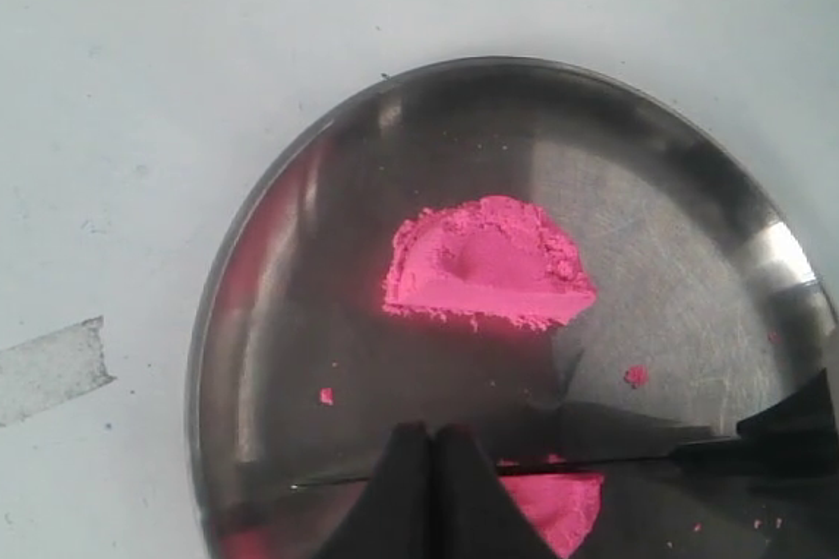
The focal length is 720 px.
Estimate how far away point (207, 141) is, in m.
0.243
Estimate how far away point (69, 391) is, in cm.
20.8
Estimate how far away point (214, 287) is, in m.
0.215
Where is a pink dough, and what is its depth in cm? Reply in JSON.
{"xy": [492, 255], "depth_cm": 24.0}
